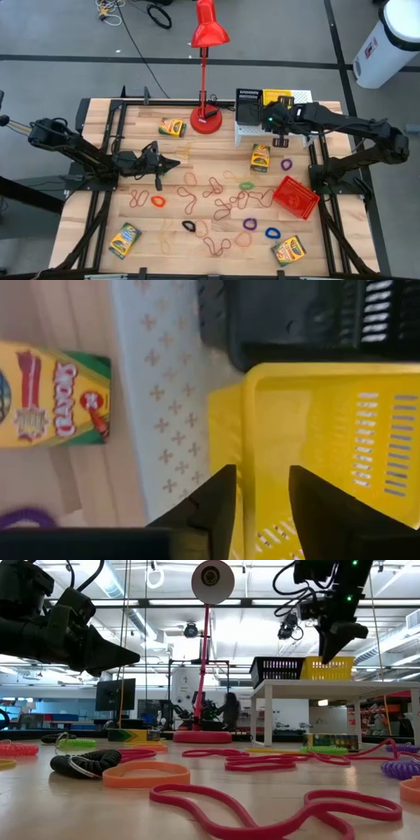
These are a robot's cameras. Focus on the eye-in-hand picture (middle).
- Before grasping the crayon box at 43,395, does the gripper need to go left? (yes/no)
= yes
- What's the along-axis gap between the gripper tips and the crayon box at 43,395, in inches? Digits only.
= 3.4
